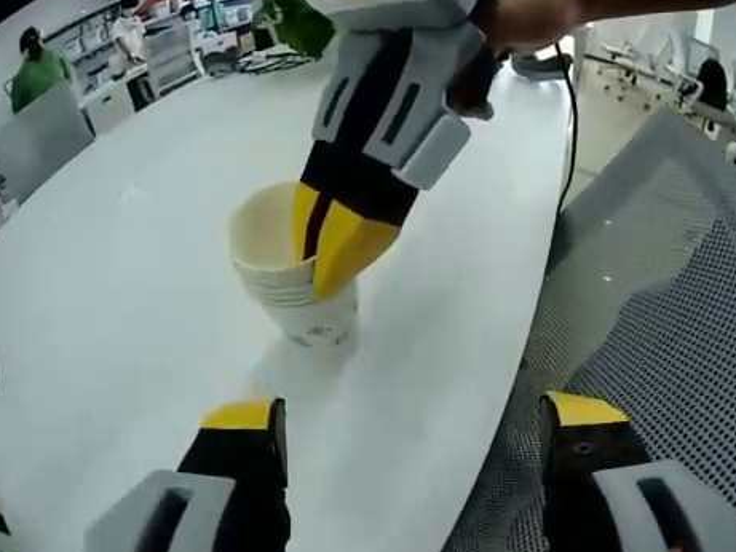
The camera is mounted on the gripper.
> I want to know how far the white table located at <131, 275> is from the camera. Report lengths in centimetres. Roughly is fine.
33 cm
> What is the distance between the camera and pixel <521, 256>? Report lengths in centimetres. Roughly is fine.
29 cm
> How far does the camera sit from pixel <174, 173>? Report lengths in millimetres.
473 mm
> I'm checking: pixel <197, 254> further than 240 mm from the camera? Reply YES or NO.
YES
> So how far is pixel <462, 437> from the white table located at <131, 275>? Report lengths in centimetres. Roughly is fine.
38 cm
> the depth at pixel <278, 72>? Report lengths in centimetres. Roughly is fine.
81 cm
